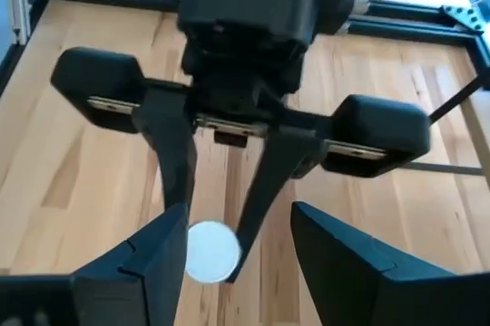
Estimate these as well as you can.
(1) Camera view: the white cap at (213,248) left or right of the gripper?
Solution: I'm going with left.
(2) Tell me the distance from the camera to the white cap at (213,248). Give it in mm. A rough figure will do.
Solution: Looks like 124 millimeters.
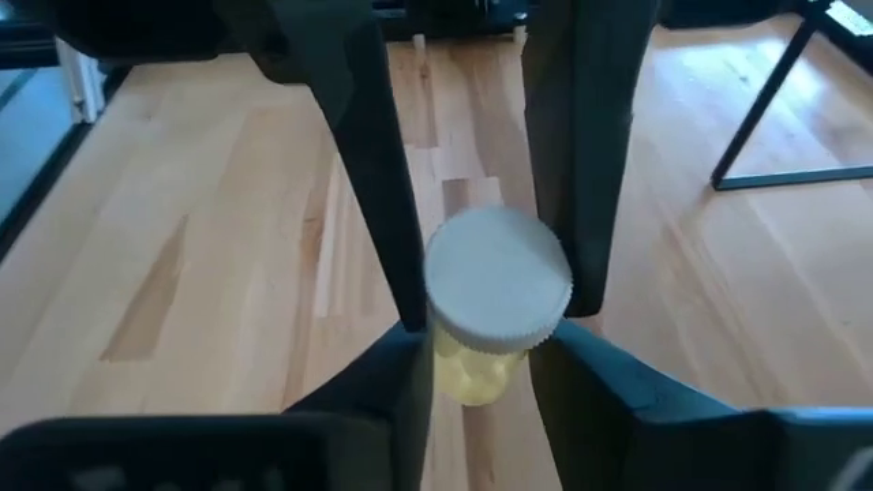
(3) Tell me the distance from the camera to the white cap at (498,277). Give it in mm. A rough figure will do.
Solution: Looks like 72 millimeters.
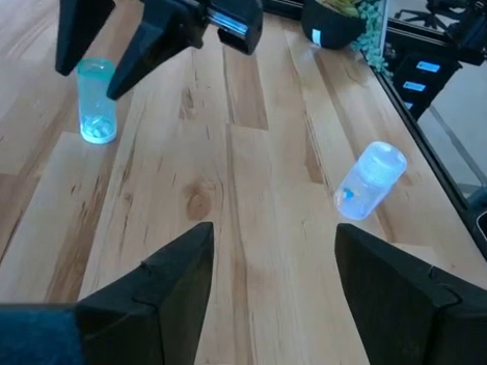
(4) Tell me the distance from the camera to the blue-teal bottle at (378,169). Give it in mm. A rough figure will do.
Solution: Looks like 242 millimeters.
